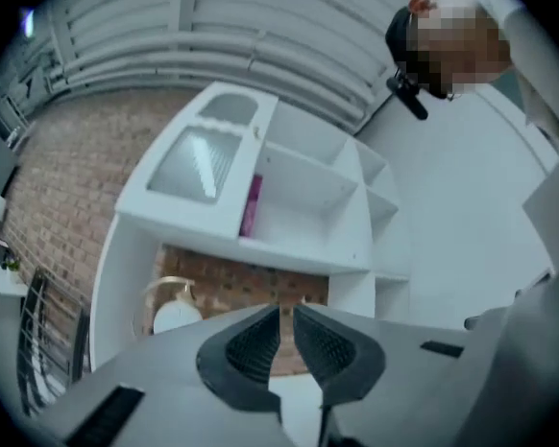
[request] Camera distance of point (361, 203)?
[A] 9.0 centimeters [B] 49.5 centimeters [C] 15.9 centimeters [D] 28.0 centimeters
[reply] [B]
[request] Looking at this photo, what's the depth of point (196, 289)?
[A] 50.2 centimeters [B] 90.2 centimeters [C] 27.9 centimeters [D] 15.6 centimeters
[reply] [A]
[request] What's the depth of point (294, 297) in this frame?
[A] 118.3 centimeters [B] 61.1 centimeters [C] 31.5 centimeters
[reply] [B]
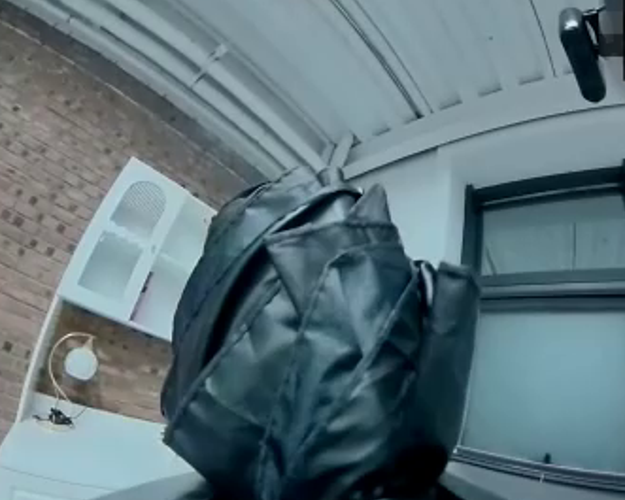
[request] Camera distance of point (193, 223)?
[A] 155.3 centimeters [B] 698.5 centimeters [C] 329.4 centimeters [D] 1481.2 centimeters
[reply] [A]
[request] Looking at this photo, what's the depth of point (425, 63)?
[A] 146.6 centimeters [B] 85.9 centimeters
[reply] [A]
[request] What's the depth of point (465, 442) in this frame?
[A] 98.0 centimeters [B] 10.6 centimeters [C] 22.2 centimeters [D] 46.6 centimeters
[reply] [A]
